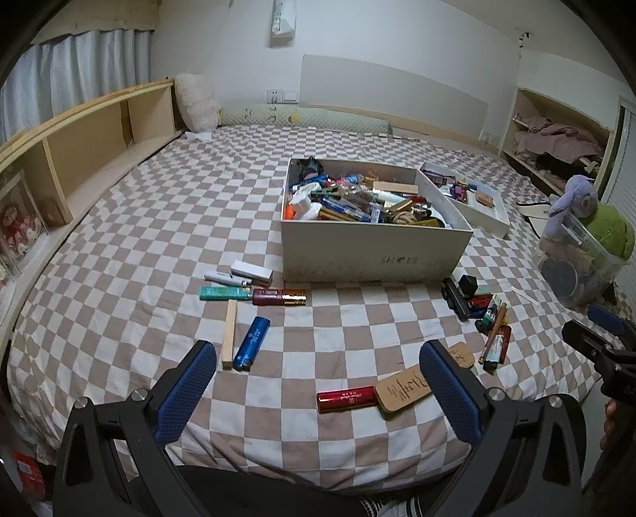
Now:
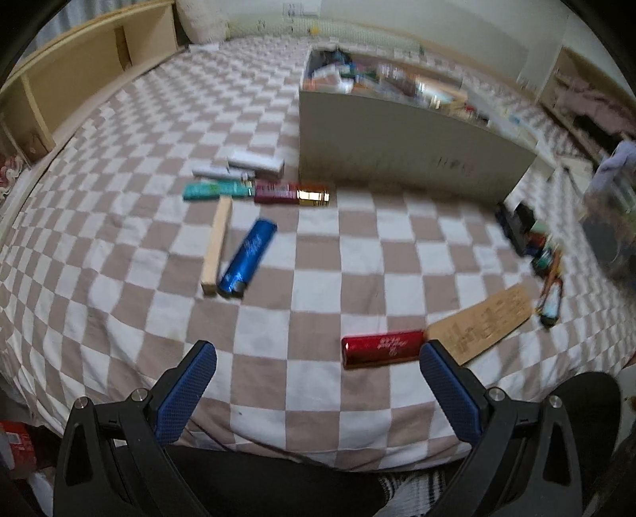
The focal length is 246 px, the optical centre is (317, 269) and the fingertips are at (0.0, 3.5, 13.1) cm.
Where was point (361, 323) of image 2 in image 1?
[330, 384]
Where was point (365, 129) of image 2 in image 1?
[330, 244]
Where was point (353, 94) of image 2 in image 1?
[320, 219]
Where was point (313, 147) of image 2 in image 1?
[292, 261]
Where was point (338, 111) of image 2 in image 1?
[309, 235]
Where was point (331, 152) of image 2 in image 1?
[306, 263]
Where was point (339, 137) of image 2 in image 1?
[311, 251]
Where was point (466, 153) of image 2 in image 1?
[410, 250]
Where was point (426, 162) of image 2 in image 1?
[378, 263]
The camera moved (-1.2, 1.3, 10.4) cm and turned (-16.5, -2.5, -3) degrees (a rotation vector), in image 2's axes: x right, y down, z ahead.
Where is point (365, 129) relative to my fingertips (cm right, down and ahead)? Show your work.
In image 1: (330, 244)
Lens distortion: too large to triangulate
Depth ≈ 22.0 cm
Right of the camera ≈ 5.0 cm
Down from the camera ≈ -14.5 cm
From the fingertips = (right, down, depth) - fingertips = (5.0, -14.5, 22.0) - (0.0, 3.5, 13.1) = (5.0, -18.0, 8.9) cm
Between the fingers? no
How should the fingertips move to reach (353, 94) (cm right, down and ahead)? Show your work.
In image 1: (320, 219)
Lens distortion: too large to triangulate
Depth ≈ 18.4 cm
Right of the camera ≈ 3.4 cm
Down from the camera ≈ -16.3 cm
From the fingertips = (right, down, depth) - fingertips = (3.4, -16.3, 18.4) - (0.0, 3.5, 13.1) = (3.4, -19.8, 5.3) cm
Between the fingers? no
